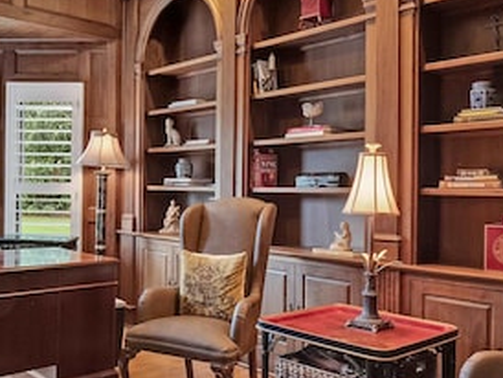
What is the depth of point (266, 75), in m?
4.293
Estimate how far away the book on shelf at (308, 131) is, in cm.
397.9
